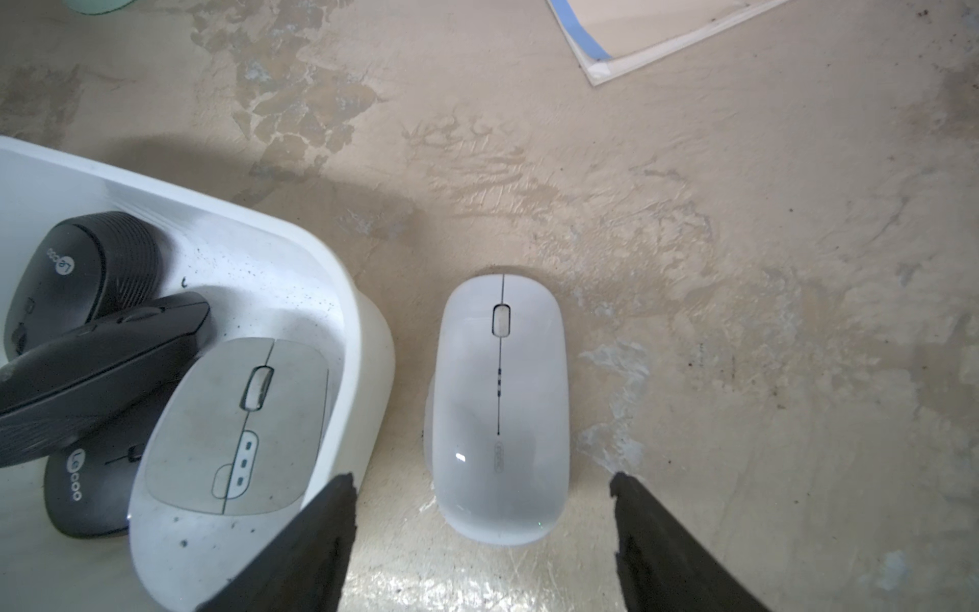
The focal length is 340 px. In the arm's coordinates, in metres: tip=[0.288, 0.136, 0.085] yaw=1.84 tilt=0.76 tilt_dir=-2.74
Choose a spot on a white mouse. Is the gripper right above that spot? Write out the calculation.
White mouse: pixel (497, 455)
Spot straight below the gripper: (497, 473)
Error right in the picture ≈ 0.001 m
Error up in the picture ≈ 0.006 m
Picture right, in the arm's axes = (cos(yaw), sin(yaw)) = (cos(1.84), sin(1.84)) = (-0.266, 0.964)
Picture up, in the arm's axes = (-sin(yaw), cos(yaw)) = (-0.964, -0.266)
Move = error right × picture right + error up × picture up = 0.001 × (-0.266, 0.964) + 0.006 × (-0.964, -0.266) = (-0.006, -0.001) m
New position = tip + move = (0.288, 0.136) + (-0.006, -0.001) = (0.282, 0.135) m
Length of the move = √((-0.006)² + (-0.001)²) = 0.006 m
Lined up (within 0.02 m)? 0.006 < 0.02, so yes
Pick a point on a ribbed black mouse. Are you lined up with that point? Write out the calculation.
Ribbed black mouse: pixel (93, 266)
Spot straight below the gripper: (497, 473)
Error right in the picture ≈ -0.213 m
Error up in the picture ≈ 0.087 m
Picture right, in the arm's axes = (cos(yaw), sin(yaw)) = (cos(1.84), sin(1.84)) = (-0.266, 0.964)
Picture up, in the arm's axes = (-sin(yaw), cos(yaw)) = (-0.964, -0.266)
Move = error right × picture right + error up × picture up = -0.213 × (-0.266, 0.964) + 0.087 × (-0.964, -0.266) = (-0.027, -0.228) m
New position = tip + move = (0.288, 0.136) + (-0.027, -0.228) = (0.261, -0.092) m
Length of the move = √((-0.027)² + (-0.228)²) = 0.230 m
Lined up (within 0.02 m)? 0.230 ≥ 0.02, so no
